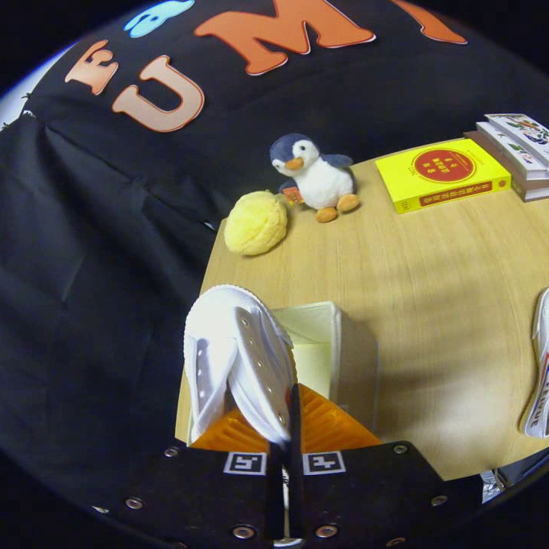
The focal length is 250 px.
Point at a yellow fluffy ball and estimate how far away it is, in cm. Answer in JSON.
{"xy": [255, 223], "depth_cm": 51.6}
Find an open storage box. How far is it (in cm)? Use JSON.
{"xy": [322, 343], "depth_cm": 36.6}
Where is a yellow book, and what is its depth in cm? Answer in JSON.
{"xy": [442, 174], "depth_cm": 36.8}
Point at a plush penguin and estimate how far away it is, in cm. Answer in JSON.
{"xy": [316, 178], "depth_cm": 45.9}
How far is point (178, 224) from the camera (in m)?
0.93
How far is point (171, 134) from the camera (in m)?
0.61
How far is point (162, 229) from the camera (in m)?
0.90
